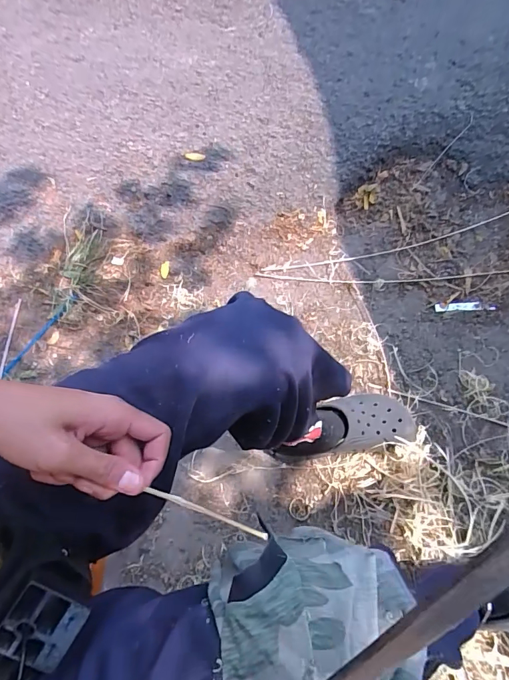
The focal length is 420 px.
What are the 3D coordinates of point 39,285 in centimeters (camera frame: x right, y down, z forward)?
(-51.5, -12.8, 102.4)

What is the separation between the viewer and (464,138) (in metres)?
1.249

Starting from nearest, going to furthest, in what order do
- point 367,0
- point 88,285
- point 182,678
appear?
1. point 182,678
2. point 88,285
3. point 367,0

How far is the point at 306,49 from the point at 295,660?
162.4cm

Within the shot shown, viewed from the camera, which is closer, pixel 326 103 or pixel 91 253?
pixel 91 253

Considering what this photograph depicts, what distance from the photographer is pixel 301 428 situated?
21.06 inches

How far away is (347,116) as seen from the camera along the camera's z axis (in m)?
1.252

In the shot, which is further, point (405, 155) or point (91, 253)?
point (405, 155)

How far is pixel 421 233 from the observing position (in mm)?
1161

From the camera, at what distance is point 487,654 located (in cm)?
70.1

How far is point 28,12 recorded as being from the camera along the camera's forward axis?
1.578m

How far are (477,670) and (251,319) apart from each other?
757 millimetres

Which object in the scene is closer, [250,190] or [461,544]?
[461,544]

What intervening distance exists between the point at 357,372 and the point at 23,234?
2.901 feet

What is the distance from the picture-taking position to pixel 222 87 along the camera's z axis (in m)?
1.326

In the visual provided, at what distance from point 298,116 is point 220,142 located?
24.8 centimetres

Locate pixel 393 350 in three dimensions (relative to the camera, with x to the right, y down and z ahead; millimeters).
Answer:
(325, 26, 990)

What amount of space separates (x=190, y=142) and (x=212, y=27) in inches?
25.25

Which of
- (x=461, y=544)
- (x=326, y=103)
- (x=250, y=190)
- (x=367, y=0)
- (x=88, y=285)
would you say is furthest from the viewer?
(x=367, y=0)

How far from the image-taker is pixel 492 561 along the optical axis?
0.194 meters

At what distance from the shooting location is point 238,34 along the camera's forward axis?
1.513 m

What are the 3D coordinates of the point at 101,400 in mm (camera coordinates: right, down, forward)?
(-117, 46, 323)

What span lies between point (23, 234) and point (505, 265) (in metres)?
1.253
